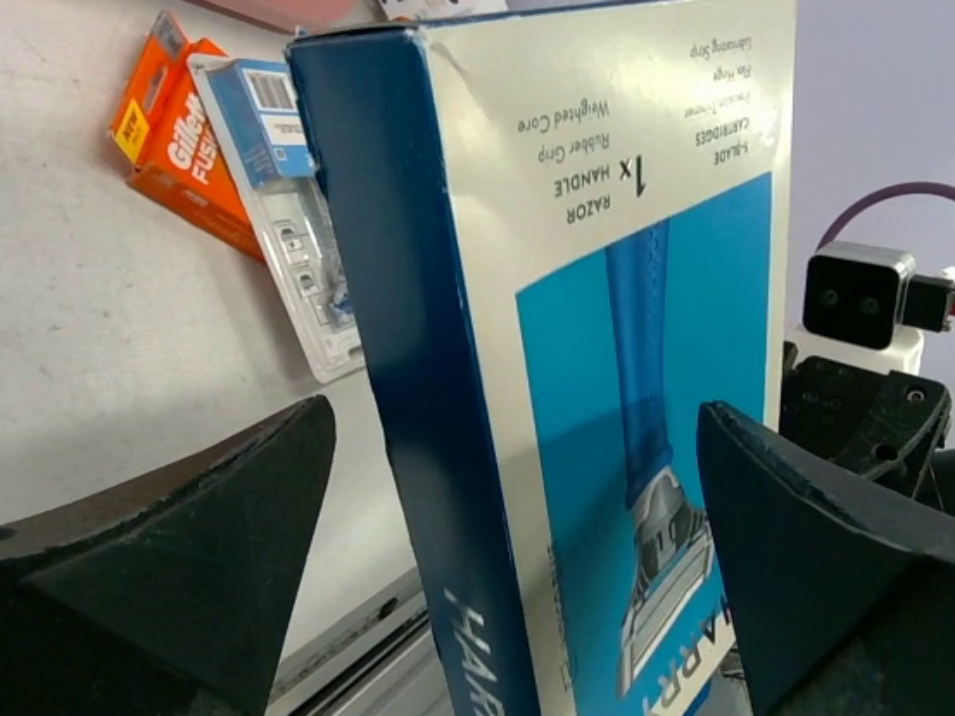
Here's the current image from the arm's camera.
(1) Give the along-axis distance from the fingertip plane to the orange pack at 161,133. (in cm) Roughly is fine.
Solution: 21 cm
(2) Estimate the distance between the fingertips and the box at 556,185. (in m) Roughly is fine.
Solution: 0.06 m
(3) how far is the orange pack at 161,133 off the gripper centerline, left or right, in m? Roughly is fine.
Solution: left 0.19 m
